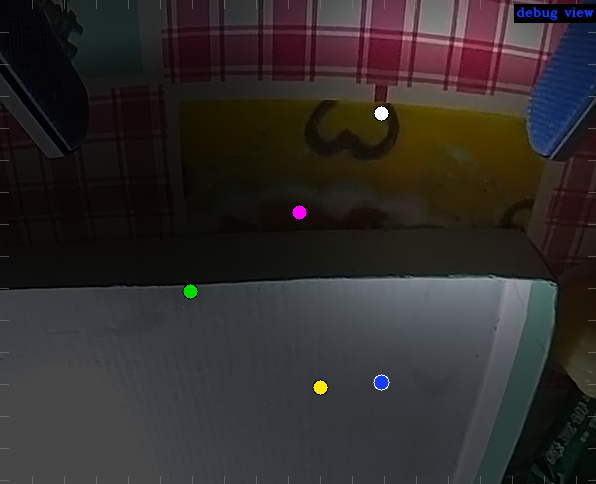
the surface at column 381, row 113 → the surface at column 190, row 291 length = 86mm
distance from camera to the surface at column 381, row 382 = 202mm
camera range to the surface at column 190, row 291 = 180mm
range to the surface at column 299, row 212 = 169mm
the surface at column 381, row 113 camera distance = 152mm
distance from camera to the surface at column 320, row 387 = 203mm
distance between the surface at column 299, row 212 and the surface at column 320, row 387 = 75mm
